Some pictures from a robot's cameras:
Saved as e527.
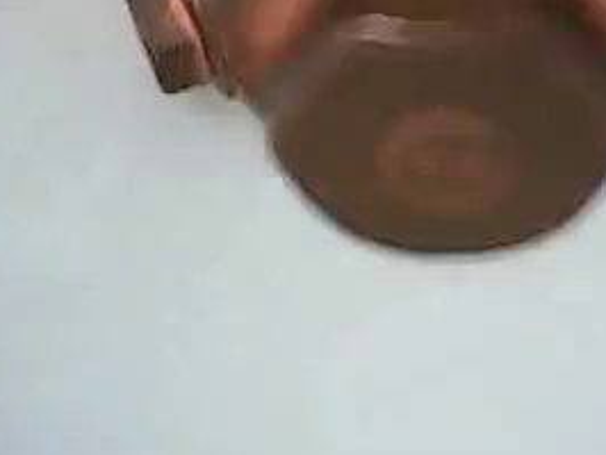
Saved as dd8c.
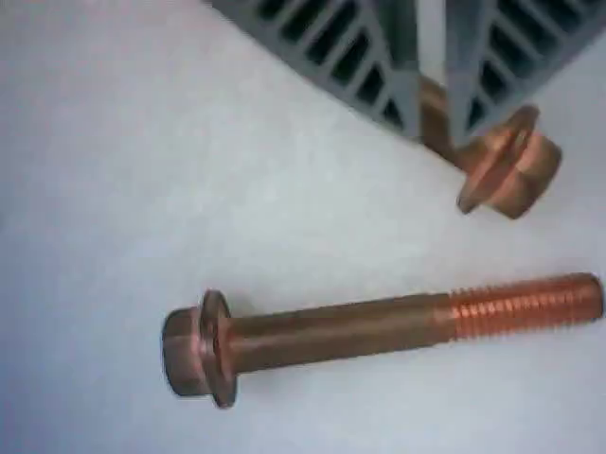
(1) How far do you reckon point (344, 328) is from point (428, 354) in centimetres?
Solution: 4.3 cm
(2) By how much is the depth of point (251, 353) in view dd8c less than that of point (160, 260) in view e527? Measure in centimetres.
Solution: 15.8 cm
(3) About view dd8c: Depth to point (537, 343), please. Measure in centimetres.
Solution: 16.5 cm
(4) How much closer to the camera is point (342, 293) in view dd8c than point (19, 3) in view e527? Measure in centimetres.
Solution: 13.3 cm
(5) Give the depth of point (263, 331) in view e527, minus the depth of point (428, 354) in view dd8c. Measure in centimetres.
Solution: 13.2 cm
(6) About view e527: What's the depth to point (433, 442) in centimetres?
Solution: 29.2 cm
